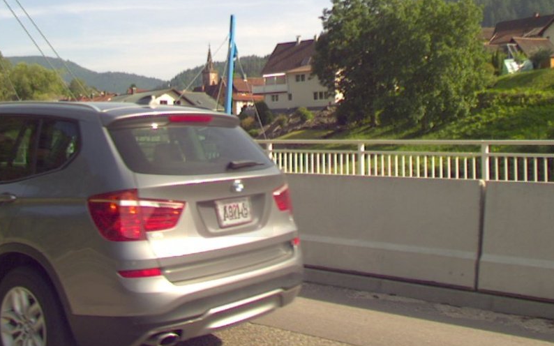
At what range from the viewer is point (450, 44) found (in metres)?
70.3

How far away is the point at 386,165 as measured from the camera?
3.48m

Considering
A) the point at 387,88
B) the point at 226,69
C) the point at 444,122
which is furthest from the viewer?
the point at 444,122

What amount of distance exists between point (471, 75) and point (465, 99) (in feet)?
7.95

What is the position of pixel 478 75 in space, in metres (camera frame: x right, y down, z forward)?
(22.45, -10.72, 79.72)

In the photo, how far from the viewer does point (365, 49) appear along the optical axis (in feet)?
257

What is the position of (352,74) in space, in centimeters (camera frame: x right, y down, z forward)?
(834, -1080, 7817)

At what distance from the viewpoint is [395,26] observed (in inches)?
2806

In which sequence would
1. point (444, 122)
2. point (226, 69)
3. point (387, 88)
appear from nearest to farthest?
point (226, 69) → point (387, 88) → point (444, 122)

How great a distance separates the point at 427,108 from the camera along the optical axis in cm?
7052

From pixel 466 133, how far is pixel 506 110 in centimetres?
540

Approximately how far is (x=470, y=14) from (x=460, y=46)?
10.9ft

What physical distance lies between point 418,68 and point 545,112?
12.3m

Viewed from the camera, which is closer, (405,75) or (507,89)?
(405,75)

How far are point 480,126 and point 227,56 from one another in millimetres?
26264

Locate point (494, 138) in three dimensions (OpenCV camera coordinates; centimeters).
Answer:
(2015, -330, 6702)

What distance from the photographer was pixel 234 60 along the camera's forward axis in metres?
68.5

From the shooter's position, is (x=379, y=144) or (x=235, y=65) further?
(x=379, y=144)

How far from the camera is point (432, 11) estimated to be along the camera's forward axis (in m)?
73.7

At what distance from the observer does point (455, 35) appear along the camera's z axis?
70.5 meters

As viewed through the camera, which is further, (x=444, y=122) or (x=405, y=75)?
(x=444, y=122)

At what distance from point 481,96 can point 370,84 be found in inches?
455

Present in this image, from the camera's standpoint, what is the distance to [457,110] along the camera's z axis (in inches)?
2906
